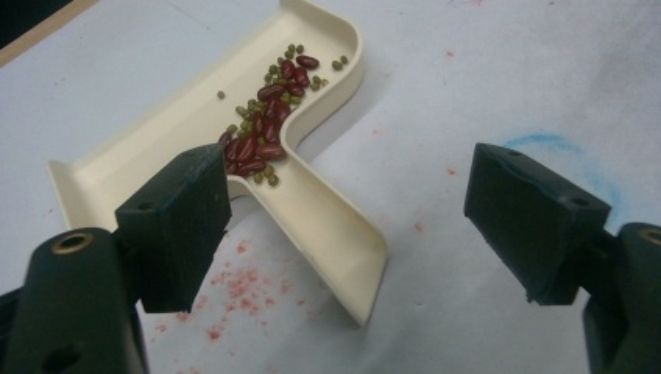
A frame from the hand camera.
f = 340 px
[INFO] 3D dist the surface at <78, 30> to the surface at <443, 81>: 31.9 cm.
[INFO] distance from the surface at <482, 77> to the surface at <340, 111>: 7.2 cm.
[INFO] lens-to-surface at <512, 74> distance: 16.3 cm.
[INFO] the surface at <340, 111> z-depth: 17.8 cm.
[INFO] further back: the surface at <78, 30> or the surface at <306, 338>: The surface at <78, 30>.
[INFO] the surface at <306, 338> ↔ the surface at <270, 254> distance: 3.9 cm.
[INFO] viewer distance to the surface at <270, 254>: 14.8 cm.
